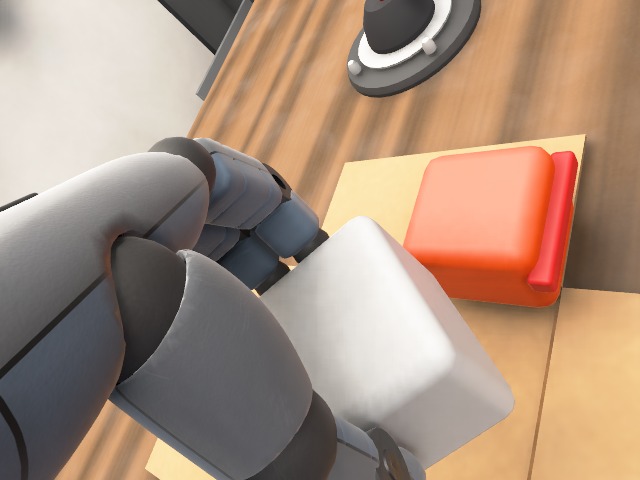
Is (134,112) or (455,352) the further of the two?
(134,112)

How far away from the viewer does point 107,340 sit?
0.198ft

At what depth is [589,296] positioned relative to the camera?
19.2 cm

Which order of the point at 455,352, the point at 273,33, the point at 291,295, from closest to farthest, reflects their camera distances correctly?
the point at 455,352
the point at 291,295
the point at 273,33

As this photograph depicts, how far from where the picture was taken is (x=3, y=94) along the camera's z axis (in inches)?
51.69

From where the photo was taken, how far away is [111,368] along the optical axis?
0.06 m

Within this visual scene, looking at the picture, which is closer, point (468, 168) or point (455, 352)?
point (455, 352)

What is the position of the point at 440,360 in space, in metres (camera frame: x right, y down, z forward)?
(0.027, 0.027, 0.106)

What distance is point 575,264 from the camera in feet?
0.68

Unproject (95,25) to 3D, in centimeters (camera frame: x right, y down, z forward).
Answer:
(-71.1, -67.9, 149.2)

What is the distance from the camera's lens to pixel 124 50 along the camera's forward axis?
156.2cm

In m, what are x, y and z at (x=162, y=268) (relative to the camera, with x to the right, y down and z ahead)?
(-0.024, 0.004, 0.072)

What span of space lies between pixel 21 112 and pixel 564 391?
1559 millimetres

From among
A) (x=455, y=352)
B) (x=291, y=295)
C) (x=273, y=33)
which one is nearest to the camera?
(x=455, y=352)

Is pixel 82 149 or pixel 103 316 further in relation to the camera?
pixel 82 149

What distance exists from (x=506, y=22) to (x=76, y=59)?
1500 millimetres

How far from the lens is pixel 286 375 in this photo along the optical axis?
80 mm

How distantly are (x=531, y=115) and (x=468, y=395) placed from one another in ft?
0.64

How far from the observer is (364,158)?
327 millimetres

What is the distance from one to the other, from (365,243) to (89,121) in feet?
5.19

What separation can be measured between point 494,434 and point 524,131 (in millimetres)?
158

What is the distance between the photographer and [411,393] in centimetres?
10.9

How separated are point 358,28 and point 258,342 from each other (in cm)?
39.5
